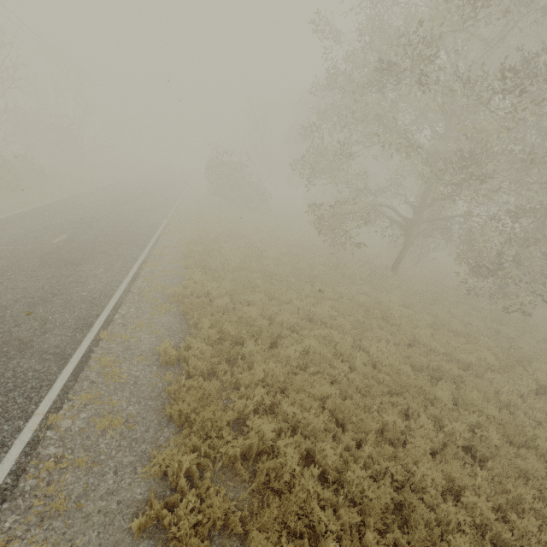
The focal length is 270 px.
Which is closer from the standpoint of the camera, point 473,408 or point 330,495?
point 330,495

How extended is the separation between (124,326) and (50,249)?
6.25 metres

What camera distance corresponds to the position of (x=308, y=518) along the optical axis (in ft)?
15.5

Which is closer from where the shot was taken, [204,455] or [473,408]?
[204,455]

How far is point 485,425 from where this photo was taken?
23.3 ft

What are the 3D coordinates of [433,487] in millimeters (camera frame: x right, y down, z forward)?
(3030, 4049, 5172)

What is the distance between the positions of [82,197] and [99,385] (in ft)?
64.0

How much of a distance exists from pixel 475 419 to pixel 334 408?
379cm

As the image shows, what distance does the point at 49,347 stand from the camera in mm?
6582

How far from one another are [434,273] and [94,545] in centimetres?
2166

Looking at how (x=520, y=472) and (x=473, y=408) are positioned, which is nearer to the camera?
(x=520, y=472)

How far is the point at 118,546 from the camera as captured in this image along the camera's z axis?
12.5ft

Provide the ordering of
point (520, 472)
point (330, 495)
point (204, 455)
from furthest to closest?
point (520, 472)
point (204, 455)
point (330, 495)

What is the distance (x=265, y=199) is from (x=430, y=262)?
16437mm

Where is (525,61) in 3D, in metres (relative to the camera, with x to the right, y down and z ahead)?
(7.60, -6.41, 8.26)

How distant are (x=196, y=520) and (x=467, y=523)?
4592 millimetres

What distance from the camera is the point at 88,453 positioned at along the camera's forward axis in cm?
482

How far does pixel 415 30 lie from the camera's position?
7.68 m

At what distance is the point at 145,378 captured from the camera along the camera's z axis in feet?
21.5

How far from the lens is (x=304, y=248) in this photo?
1892cm

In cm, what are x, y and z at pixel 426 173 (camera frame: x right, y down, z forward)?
(669, -436, 1198)

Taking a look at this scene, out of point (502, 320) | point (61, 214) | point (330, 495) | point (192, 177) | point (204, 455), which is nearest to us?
point (330, 495)

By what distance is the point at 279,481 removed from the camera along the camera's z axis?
511 centimetres
